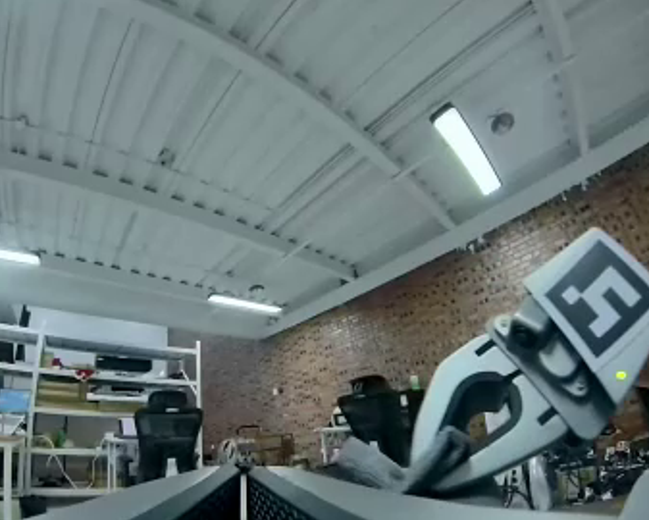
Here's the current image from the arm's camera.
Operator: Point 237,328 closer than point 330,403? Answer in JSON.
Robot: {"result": false}
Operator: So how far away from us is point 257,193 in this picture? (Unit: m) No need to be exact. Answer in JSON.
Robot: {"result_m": 3.0}
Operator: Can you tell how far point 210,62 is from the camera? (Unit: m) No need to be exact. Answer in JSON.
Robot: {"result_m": 1.8}
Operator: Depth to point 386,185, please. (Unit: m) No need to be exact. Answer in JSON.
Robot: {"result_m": 3.1}
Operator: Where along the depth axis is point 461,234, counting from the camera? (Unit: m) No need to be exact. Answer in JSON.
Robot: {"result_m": 3.7}
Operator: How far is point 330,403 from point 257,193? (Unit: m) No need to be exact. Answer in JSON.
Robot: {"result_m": 3.3}
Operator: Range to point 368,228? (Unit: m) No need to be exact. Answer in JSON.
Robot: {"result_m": 3.8}
